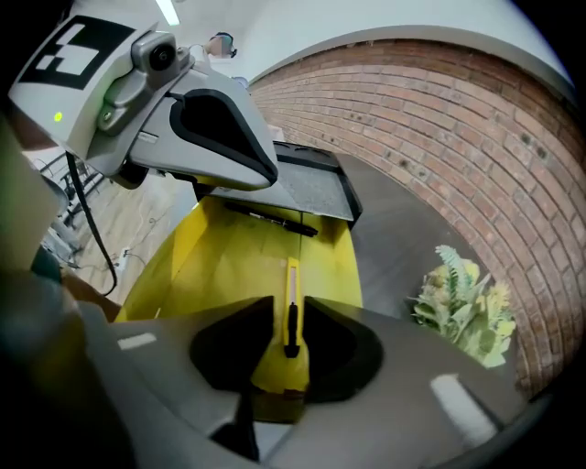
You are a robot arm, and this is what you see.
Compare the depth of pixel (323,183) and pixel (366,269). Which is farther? Pixel (323,183)
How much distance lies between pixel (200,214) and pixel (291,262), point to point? 132 mm
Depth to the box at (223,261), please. 154 mm
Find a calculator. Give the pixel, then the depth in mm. Not found
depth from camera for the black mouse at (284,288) No black mouse visible
